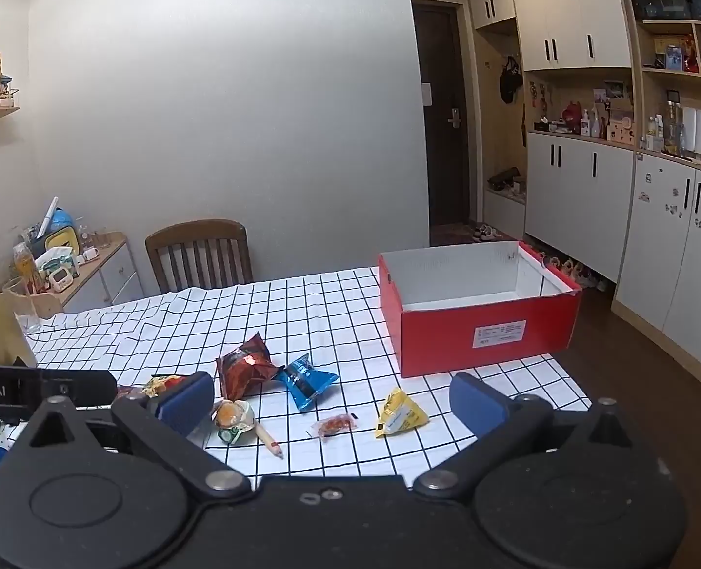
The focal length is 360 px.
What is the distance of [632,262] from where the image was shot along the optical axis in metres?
1.53

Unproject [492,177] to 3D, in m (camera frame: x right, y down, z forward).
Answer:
(1.262, -0.943, 2.937)

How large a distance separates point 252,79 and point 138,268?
87.6 cm

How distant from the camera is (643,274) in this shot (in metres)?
1.46

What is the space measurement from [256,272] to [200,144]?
22.09 inches

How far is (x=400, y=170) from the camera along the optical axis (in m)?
1.40

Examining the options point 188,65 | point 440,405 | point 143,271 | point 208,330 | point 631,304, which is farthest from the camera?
point 631,304

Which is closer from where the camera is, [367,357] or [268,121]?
[367,357]

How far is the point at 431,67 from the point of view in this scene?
265.5 centimetres

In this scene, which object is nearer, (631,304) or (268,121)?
(268,121)

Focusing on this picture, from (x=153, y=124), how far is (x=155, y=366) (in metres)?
1.01

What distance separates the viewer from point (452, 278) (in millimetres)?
635

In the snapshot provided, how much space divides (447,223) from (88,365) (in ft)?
10.23

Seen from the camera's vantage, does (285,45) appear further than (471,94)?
No

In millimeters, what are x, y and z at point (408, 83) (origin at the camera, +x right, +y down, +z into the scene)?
(233, -788, 1258)

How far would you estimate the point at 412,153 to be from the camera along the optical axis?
4.537ft

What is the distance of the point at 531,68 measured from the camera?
193.3 cm

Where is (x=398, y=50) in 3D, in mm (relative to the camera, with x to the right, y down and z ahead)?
(198, -911, 1193)

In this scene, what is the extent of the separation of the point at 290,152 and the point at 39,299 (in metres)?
0.99

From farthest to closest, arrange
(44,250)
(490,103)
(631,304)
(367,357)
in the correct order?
1. (490,103)
2. (631,304)
3. (44,250)
4. (367,357)

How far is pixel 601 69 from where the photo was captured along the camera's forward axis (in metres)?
1.43

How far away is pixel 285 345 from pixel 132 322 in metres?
0.37

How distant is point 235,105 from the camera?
1.16 m
